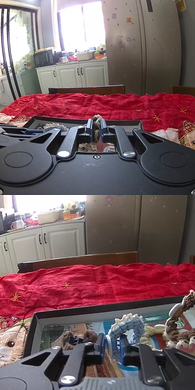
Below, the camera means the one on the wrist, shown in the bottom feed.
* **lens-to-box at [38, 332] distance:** 22.2cm.
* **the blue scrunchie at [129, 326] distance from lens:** 14.4cm.
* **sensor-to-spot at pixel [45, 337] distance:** 22.5cm.
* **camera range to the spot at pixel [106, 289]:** 33.7cm.
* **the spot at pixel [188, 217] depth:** 111.9cm.
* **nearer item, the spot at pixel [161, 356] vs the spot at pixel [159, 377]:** The spot at pixel [159, 377].
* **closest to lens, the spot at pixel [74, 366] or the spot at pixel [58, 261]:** The spot at pixel [74, 366].
